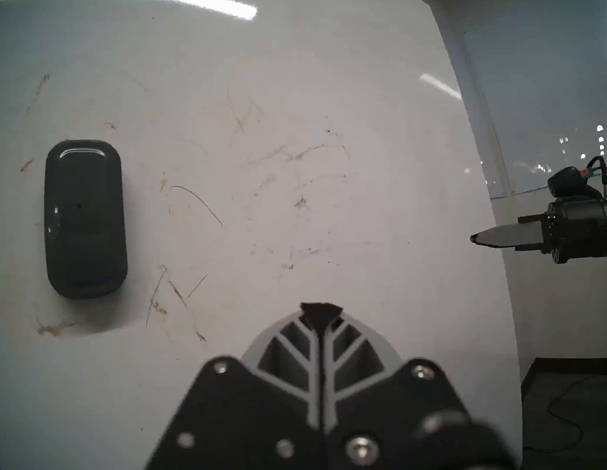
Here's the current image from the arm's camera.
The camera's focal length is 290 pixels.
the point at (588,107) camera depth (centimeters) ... 126
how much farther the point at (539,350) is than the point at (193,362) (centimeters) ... 145
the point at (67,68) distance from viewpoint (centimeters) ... 23
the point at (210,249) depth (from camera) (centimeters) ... 29
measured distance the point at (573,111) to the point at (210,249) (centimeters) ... 214
